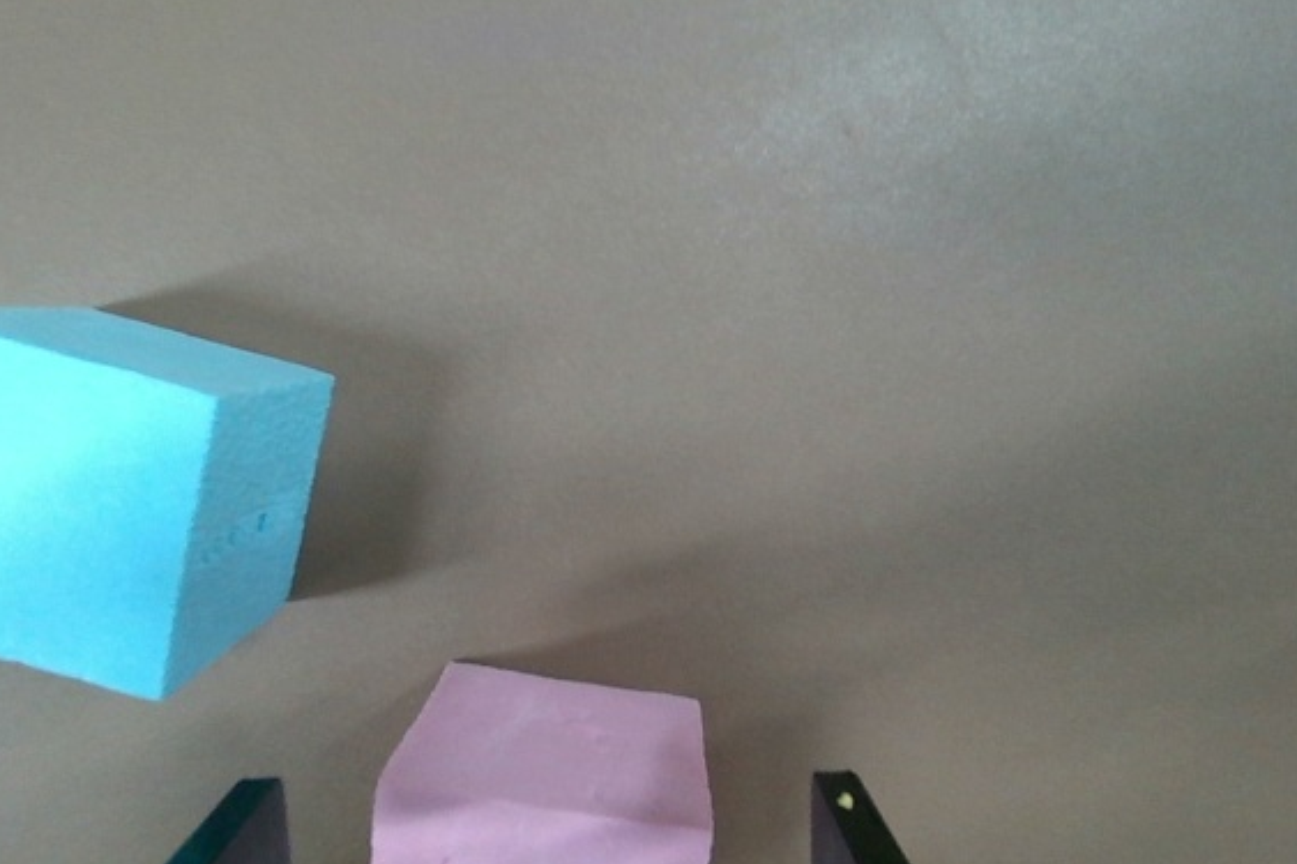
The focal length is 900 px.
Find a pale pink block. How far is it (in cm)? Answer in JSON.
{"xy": [542, 839], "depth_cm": 16.4}
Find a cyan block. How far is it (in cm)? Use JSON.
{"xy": [90, 480], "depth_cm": 15.5}
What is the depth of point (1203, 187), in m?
0.195
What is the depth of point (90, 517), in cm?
15.6
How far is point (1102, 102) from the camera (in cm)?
19.3
